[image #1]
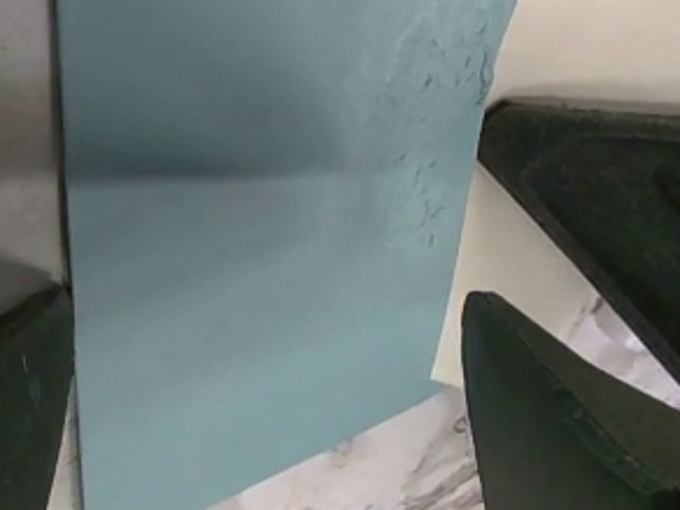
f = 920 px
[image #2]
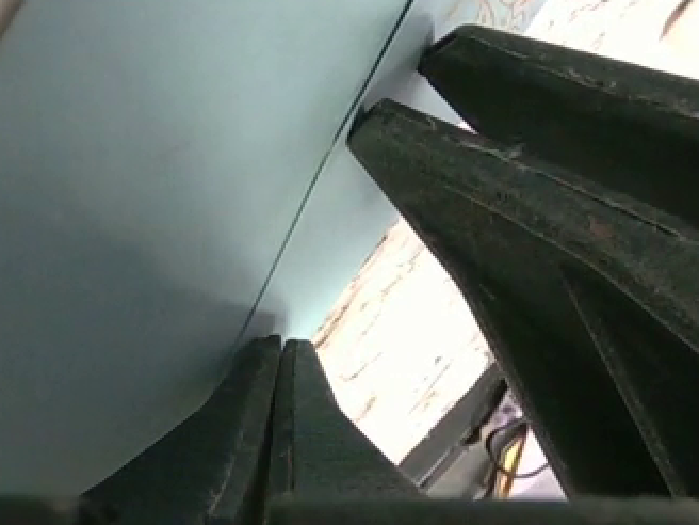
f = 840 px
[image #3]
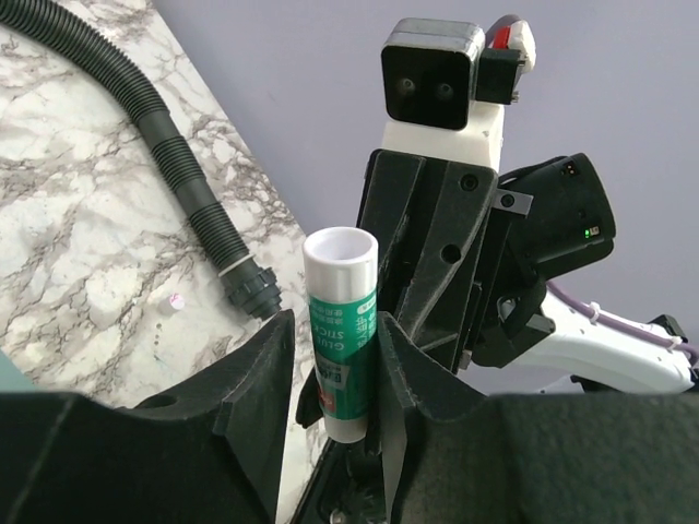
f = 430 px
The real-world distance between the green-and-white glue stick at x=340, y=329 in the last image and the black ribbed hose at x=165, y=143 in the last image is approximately 51.6 centimeters.
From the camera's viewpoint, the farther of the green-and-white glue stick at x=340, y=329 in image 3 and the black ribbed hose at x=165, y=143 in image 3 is the black ribbed hose.
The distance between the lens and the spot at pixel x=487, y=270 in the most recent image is 21.2 centimeters.
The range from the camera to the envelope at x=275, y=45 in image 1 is 14.2 centimeters.
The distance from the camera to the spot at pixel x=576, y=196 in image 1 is 18.6 centimeters.
